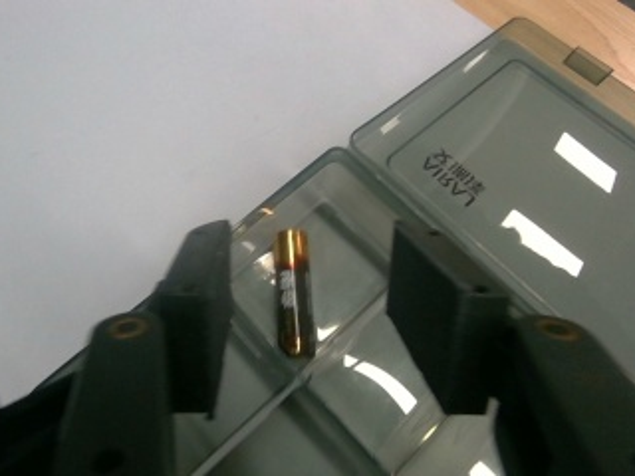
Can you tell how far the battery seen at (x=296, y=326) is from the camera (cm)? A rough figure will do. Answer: The camera is 16 cm from the battery seen at (x=296, y=326).
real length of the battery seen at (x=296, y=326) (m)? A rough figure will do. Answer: It's 0.05 m long.
